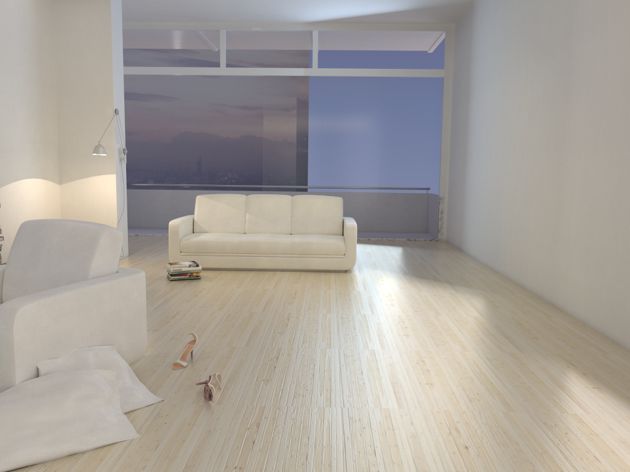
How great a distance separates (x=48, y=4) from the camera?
647cm

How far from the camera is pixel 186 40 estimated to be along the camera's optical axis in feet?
32.6

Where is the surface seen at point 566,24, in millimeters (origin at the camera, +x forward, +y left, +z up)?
(4654, -2144, 1808)

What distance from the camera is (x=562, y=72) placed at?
4.71 m

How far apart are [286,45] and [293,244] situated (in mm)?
5379

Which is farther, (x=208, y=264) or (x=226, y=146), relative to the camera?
(x=226, y=146)

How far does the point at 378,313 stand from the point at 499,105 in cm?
340

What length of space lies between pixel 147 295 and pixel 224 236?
1537 millimetres

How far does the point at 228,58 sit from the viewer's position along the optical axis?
15055 millimetres

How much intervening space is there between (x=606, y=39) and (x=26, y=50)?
572cm

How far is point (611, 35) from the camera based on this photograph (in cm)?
390

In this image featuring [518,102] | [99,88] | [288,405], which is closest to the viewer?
[288,405]

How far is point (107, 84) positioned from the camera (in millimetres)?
6646

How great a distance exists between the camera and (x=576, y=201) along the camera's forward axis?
4.41m

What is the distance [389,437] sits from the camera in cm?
237

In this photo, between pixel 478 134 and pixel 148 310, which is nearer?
pixel 148 310

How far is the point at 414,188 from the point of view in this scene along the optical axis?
927 cm

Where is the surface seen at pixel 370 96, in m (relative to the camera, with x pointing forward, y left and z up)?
(9.11, -0.93, 2.33)

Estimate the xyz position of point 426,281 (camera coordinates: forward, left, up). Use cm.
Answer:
(584, -119, -48)

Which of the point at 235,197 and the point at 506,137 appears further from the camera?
the point at 235,197

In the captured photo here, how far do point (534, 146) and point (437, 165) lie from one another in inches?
153

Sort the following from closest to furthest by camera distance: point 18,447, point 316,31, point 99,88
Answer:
point 18,447, point 99,88, point 316,31

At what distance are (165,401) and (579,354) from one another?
2.56 metres
